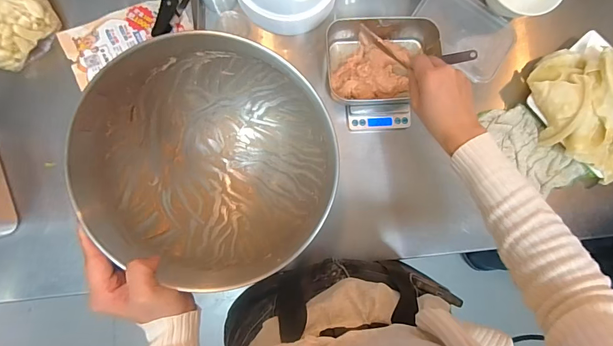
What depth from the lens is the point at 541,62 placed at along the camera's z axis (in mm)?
604

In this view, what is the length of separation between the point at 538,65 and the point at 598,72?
90 millimetres

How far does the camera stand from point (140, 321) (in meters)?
0.362

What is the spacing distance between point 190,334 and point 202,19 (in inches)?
19.11

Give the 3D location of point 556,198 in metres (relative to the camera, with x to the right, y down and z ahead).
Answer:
(0.449, 0.046, 0.622)

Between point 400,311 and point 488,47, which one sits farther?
point 488,47

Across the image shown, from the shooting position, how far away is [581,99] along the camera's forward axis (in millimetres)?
563

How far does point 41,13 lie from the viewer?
0.582 meters

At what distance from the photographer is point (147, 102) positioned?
0.497 metres

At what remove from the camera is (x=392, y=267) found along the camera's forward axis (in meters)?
0.523

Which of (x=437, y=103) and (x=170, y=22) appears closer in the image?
(x=437, y=103)

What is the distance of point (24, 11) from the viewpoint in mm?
573

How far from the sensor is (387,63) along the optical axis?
1.898ft

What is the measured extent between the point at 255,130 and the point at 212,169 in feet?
0.291

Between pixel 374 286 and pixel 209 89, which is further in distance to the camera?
pixel 209 89

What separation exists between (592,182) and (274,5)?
61.6cm

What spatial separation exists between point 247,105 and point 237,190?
130mm

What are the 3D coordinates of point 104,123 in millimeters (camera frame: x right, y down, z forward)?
(-215, -53, 419)

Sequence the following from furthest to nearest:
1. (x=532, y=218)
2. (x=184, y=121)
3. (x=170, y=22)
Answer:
1. (x=170, y=22)
2. (x=184, y=121)
3. (x=532, y=218)

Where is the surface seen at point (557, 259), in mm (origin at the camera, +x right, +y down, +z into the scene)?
(240, 83, 333)

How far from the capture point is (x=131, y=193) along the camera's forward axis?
1.612ft

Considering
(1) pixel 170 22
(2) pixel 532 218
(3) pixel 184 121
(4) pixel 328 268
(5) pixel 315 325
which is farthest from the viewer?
(1) pixel 170 22

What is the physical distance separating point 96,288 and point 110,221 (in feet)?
0.249
